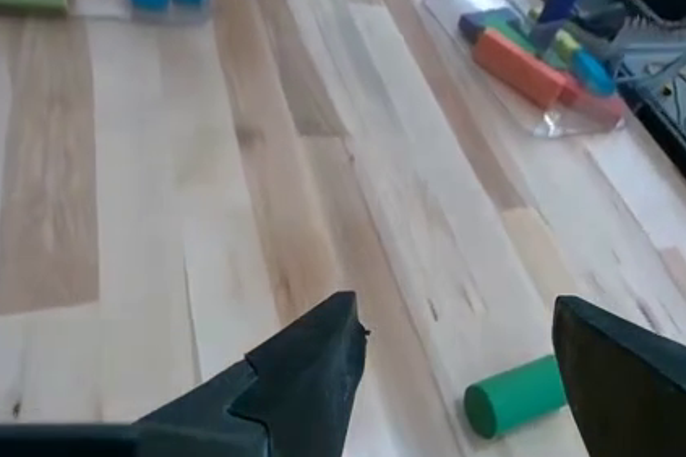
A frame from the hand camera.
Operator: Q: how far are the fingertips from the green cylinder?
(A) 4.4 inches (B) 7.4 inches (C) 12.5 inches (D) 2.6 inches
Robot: B
